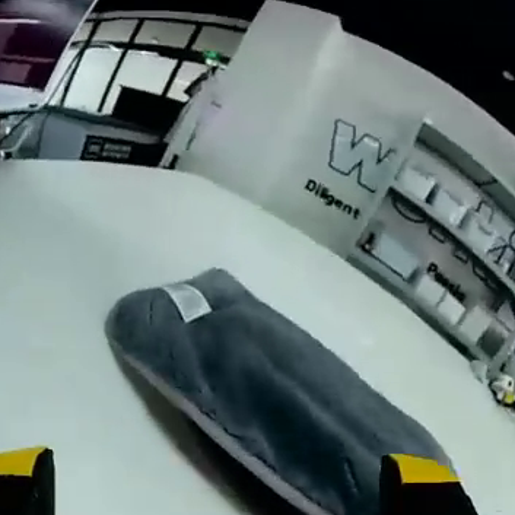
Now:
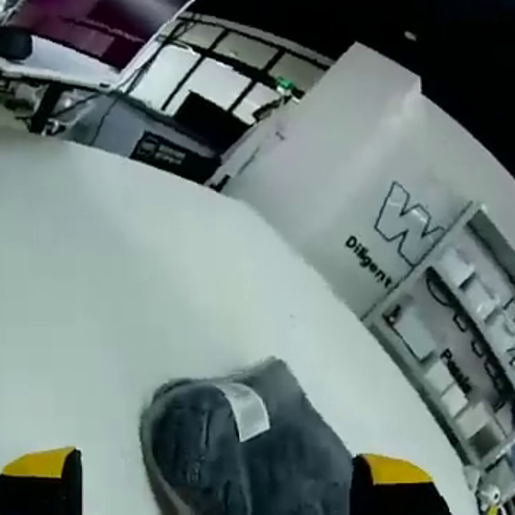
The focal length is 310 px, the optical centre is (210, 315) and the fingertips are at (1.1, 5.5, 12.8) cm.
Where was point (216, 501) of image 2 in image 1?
[164, 357]
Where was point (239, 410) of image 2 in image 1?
[179, 299]
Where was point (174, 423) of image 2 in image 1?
[126, 315]
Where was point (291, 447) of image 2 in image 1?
[234, 323]
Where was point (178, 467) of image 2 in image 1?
[132, 341]
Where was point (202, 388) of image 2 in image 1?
[146, 290]
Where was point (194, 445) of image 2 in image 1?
[141, 323]
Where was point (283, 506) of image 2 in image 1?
[233, 365]
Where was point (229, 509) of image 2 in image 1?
[176, 361]
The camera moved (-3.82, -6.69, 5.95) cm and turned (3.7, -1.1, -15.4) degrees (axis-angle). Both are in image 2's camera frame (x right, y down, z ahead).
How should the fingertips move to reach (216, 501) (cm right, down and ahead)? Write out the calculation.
In image 1: (164, 357)
Lens distortion: too large to triangulate
Depth by eye ≈ 14.2 cm
Right of the camera ≈ 0.3 cm
Down from the camera ≈ 9.8 cm
From the fingertips = (right, down, depth) - fingertips = (0.3, 9.8, 14.2) - (1.1, 5.5, 12.8) = (-0.8, 4.3, 1.4) cm
Between the fingers? no
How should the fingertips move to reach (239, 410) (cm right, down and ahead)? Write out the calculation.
In image 1: (179, 299)
Lens distortion: small
With the camera's turn undone = (179, 299) rotated by (-3.7, 1.1, 15.4) degrees = (188, 312)
Shift in y = 312 - 410 = -98 px
Pixels from centre = 312 - 315 = -3 px
Depth = (focal length · move down - pixels from centre · move ahead) / shift = (310 · (-6.69) - (-3) · 5.95) / (-98) = (-2073.9 - (-17.85)) / (-98) = -2056.05 / (-98) = 21.0 cm
Right of the camera ≈ 2.0 cm
Down from the camera ≈ 6.6 cm
From the fingertips = (right, down, depth) - fingertips = (2.0, 6.6, 21.0) - (1.1, 5.5, 12.8) = (0.9, 1.1, 8.2) cm
Between the fingers? no
